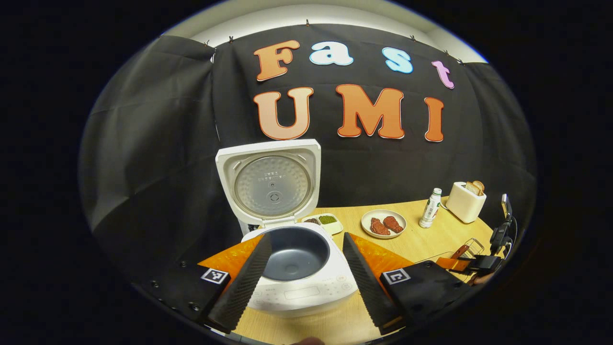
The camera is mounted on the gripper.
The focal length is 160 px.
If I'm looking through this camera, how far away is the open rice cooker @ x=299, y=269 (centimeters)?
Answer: 37.0 centimeters from the camera.
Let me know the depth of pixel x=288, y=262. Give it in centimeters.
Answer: Depth: 39.6 centimeters.
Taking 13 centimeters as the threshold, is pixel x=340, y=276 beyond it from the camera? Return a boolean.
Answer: True
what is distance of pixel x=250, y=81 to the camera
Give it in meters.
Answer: 0.718 meters.
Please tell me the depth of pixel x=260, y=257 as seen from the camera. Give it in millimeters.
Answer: Approximately 108 millimeters.
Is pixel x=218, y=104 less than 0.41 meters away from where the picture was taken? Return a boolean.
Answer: False
